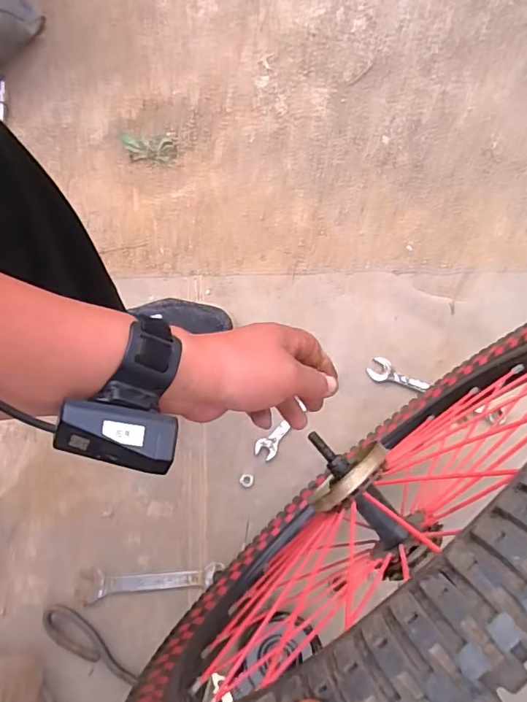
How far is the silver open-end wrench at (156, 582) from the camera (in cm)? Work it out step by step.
Edges: (77, 589), (223, 568)
True size across the line of sight ≈ 18.1 cm
Apparent size = √((223 - 77)² + (589 - 568)²) = 148 px
Focal length ≈ 520 px
Distance from the camera = focal length × true size / apparent size = 520 × 18.1 / 148 = 63.6 cm
